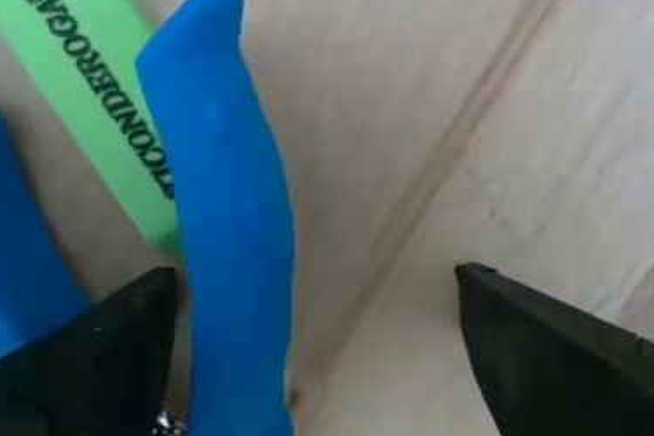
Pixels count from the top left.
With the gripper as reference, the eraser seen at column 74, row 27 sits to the left.
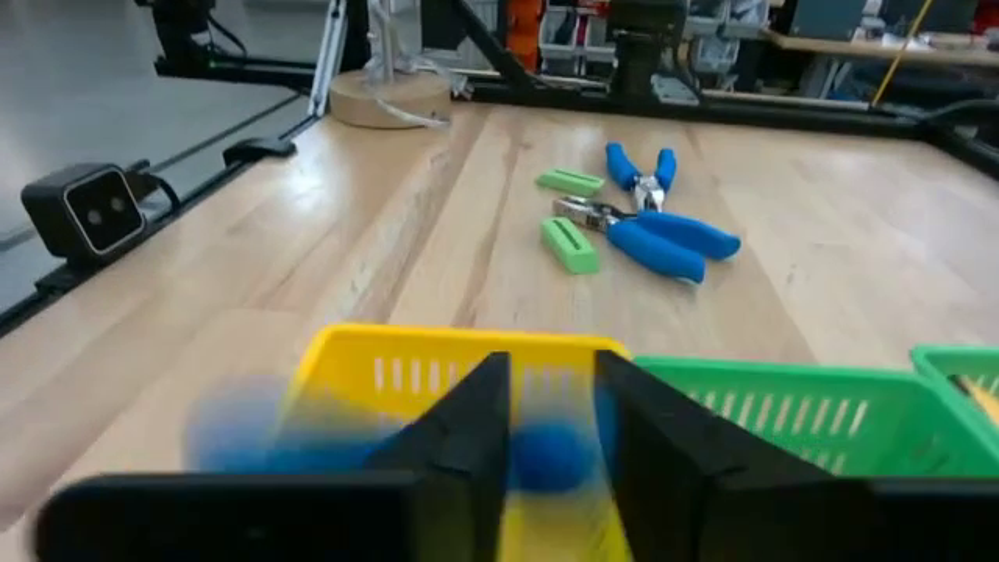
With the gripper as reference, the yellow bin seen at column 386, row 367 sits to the left.
